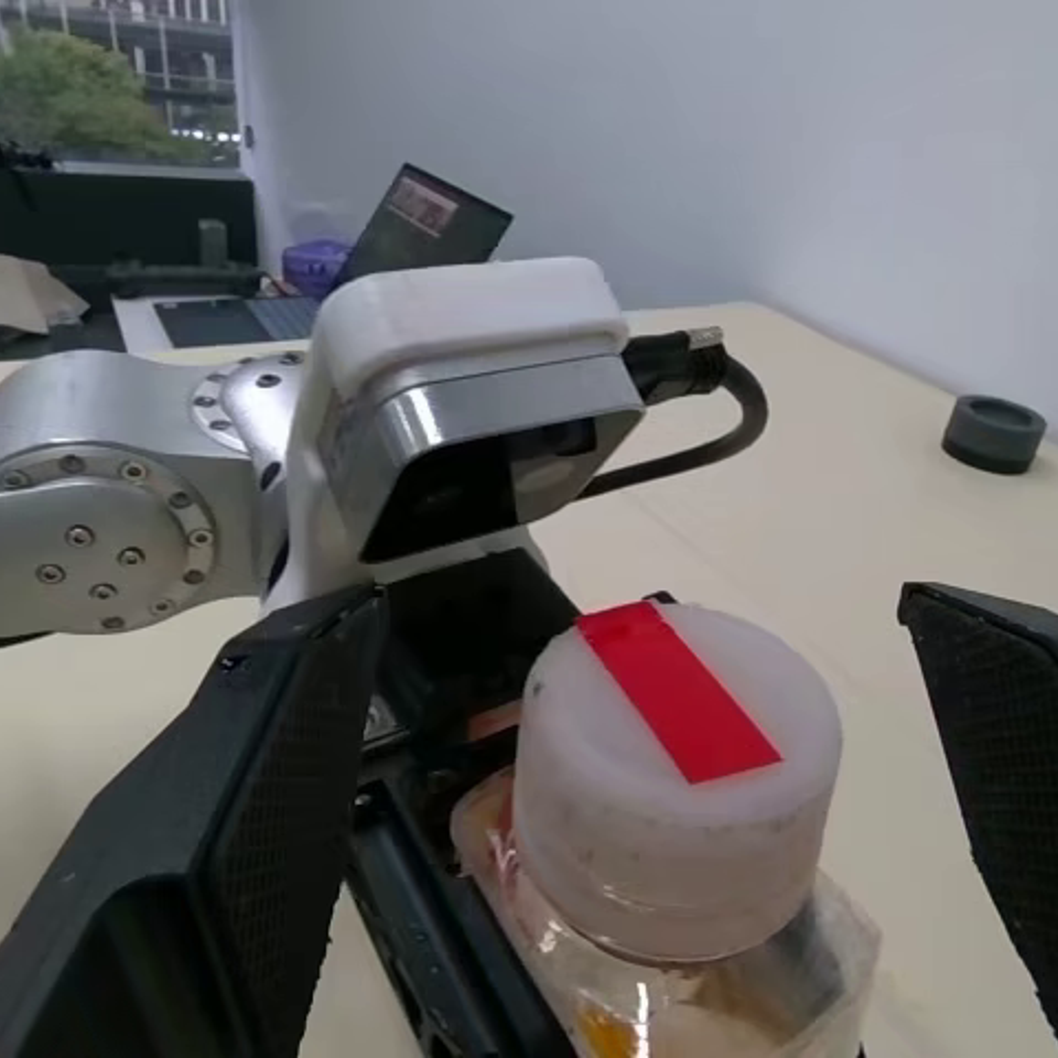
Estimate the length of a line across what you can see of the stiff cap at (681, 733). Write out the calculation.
Physical span ~ 4.4 cm
Edges: (652, 959), (698, 607)
Span in pixels = sqrt((698 - 652)**2 + (959 - 607)**2) = 355 px
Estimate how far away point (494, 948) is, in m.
0.11
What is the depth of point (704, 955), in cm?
9.6
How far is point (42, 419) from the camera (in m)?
0.17
